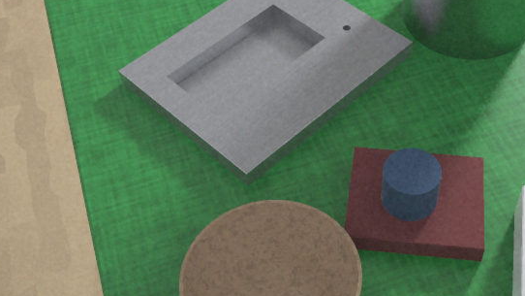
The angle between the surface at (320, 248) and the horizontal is 47 degrees.
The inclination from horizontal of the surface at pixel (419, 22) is 86 degrees.
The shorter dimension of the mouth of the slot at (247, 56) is 5.0 cm.
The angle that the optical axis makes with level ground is 51 degrees.
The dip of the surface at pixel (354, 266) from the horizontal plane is 59 degrees.
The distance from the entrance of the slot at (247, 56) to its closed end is 1.1 cm.
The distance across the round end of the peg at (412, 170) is 3.1 cm.
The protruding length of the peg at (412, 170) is 2.5 cm.
